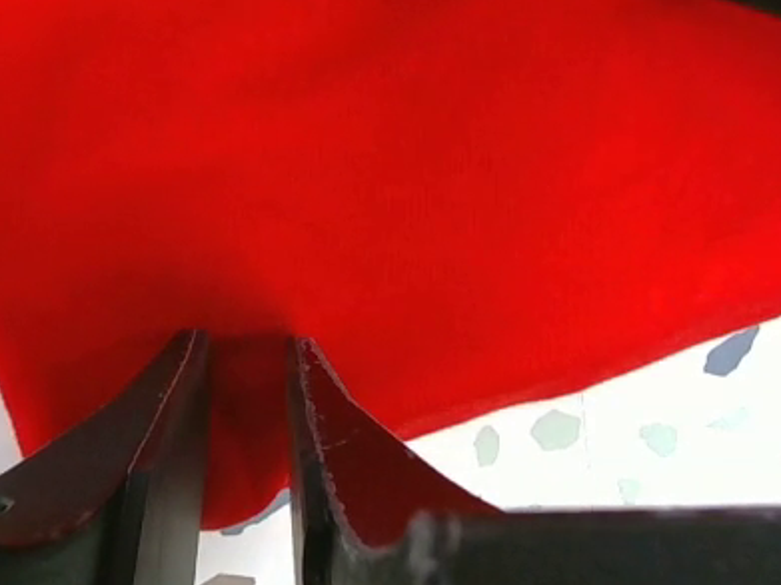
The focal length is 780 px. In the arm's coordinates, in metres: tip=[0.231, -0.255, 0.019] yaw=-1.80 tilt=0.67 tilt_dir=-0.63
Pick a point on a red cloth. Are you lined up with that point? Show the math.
Red cloth: at (348, 52)
Spot straight below the gripper: (241, 347)
Gap right in the picture ≈ 0.019 m
Gap up in the picture ≈ 0.056 m
Picture right, in the arm's axes = (cos(yaw), sin(yaw)) = (cos(-1.80), sin(-1.80)) = (-0.227, -0.974)
Picture up, in the arm's axes = (-sin(yaw), cos(yaw)) = (0.974, -0.227)
Move = gap right * picture right + gap up * picture up = 0.019 * (-0.227, -0.974) + 0.056 * (0.974, -0.227) = (0.050, -0.031) m
Target = tip + move = (0.231, -0.255) + (0.050, -0.031) = (0.281, -0.286) m
Length of the move = sqrt(0.050^2 + (-0.031)^2) = 0.059 m
Lined up (within 0.02 m)? 0.059 >= 0.02, so no
